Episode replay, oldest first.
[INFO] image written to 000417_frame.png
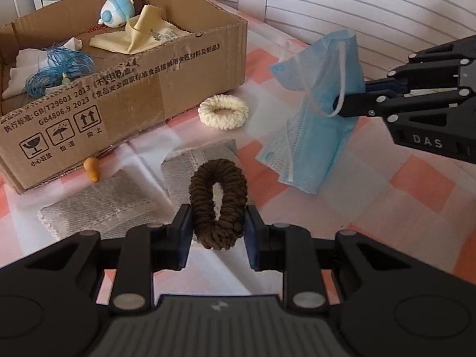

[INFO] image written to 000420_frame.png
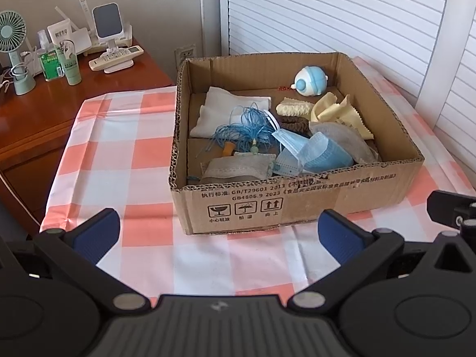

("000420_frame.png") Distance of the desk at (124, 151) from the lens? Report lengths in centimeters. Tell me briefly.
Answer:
Its depth is about 40.2 cm.
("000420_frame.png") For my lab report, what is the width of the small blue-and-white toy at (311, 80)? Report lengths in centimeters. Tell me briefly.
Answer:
I'd say 5.0 cm.
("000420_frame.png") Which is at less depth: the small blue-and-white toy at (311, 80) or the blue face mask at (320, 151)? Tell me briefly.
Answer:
Should be the blue face mask.
